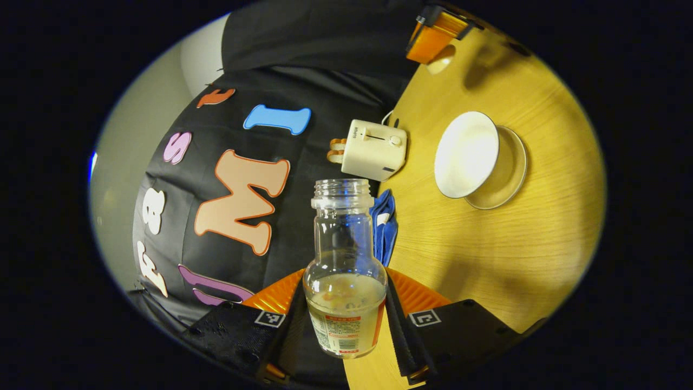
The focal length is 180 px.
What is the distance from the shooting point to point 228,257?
45.4 cm

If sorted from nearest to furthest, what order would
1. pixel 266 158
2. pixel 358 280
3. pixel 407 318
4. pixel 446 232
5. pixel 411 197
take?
pixel 407 318 < pixel 358 280 < pixel 446 232 < pixel 411 197 < pixel 266 158

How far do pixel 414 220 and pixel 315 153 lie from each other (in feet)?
1.328

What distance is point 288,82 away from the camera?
57.6cm

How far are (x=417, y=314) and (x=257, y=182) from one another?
566 millimetres

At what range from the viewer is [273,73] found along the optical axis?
1.877 ft

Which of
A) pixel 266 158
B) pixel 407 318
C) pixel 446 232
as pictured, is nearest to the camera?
pixel 407 318

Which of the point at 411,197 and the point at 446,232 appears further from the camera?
the point at 411,197

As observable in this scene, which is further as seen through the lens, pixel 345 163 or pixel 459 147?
pixel 345 163

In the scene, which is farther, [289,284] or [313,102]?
[313,102]

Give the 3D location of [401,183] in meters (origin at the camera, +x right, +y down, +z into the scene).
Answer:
(0.141, -0.039, 0.426)

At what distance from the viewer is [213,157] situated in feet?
1.639

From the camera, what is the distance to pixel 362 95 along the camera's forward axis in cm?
60.8

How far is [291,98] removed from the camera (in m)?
0.570

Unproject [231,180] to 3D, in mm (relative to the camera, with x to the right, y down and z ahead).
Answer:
(-389, -66, 493)

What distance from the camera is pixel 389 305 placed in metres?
0.088

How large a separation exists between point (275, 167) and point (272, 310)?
0.528 meters

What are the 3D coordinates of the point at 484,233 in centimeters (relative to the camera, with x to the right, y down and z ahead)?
(14.5, 4.3, 13.5)

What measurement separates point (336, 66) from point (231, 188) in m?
0.630

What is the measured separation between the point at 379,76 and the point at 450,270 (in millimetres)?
718

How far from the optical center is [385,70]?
1.486 feet

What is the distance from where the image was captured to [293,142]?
552 mm

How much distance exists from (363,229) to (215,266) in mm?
632
